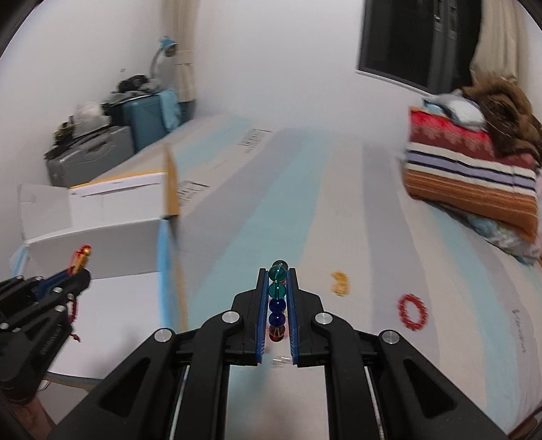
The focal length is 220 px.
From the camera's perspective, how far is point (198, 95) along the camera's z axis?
1.180 meters

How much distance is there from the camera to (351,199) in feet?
2.156

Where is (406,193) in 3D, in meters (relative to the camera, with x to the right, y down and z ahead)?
(0.545, -0.109, 0.748)

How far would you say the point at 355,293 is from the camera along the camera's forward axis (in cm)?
36.4

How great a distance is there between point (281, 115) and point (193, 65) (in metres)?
0.670

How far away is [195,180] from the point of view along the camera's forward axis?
2.227 feet

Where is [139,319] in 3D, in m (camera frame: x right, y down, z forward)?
(-0.218, 0.162, 0.281)

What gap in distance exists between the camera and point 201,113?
1253 mm

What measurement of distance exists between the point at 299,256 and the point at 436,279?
340 mm

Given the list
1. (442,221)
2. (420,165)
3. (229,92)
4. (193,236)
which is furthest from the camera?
(229,92)

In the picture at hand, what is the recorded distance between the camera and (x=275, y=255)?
17.02 inches

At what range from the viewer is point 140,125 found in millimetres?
899

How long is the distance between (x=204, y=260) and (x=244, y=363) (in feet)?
1.200

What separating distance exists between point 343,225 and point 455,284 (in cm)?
34.5

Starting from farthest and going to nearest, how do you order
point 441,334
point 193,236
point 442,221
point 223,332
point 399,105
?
point 399,105, point 442,221, point 193,236, point 441,334, point 223,332

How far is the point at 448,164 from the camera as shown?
0.600 meters

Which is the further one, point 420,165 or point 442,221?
point 420,165

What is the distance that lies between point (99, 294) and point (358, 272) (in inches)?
20.29

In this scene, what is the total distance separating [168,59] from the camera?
0.980 m

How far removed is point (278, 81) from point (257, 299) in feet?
4.079

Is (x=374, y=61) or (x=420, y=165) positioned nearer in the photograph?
(x=420, y=165)

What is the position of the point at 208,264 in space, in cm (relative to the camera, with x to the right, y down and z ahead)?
(-12.0, 8.3, 39.7)

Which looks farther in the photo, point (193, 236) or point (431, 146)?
point (431, 146)
